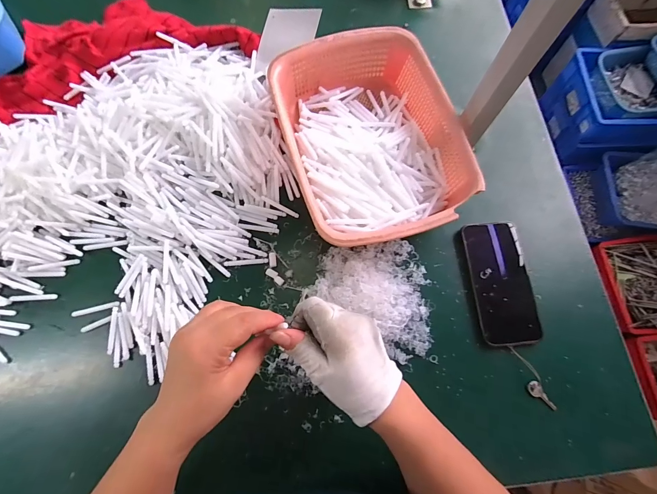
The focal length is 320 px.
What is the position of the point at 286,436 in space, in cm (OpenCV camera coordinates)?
(-4.9, 22.4, 37.1)

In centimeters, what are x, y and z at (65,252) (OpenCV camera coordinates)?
(-35.2, 0.8, 42.7)

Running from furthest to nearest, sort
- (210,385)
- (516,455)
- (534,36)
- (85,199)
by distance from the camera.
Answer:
(85,199), (516,455), (534,36), (210,385)

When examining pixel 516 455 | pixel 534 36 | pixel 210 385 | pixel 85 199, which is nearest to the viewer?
pixel 210 385

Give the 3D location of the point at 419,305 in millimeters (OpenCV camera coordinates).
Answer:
(117, 77, 412)

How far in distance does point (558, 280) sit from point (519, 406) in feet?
0.550

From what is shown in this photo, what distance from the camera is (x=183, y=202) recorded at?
0.453 metres

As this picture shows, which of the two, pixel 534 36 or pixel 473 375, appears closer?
pixel 534 36

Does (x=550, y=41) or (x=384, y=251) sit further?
(x=384, y=251)

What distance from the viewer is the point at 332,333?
0.921 ft

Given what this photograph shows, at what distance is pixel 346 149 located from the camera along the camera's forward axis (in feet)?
1.461

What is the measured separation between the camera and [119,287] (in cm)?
41.0

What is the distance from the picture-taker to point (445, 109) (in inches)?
16.94

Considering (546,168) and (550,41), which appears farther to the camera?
(546,168)

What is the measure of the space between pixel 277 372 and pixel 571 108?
125.0 centimetres

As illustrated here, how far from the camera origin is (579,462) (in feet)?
1.192

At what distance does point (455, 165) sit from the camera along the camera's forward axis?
42.6cm

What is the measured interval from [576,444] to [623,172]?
41.51 inches

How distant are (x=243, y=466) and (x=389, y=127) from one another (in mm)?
476

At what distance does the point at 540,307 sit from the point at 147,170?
559 millimetres

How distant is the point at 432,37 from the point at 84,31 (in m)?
0.561

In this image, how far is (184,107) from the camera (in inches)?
18.22

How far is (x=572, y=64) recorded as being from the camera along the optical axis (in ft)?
3.546
